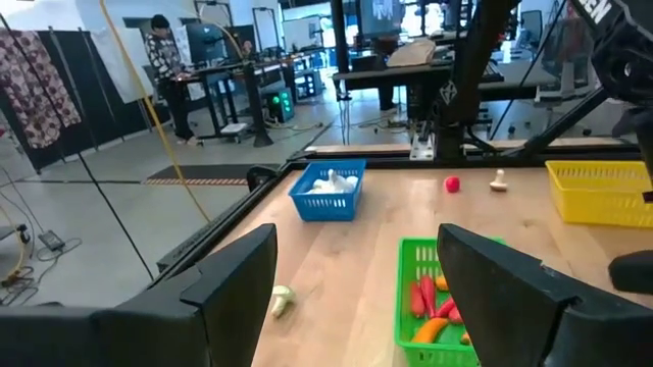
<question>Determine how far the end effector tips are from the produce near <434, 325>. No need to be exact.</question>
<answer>about 26 centimeters</answer>
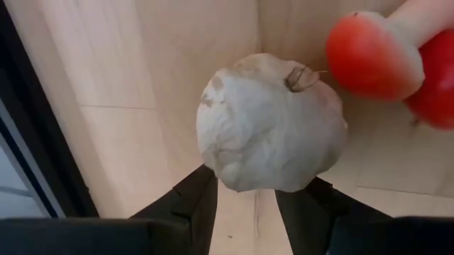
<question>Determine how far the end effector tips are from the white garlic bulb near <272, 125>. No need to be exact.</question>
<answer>about 5 centimeters</answer>
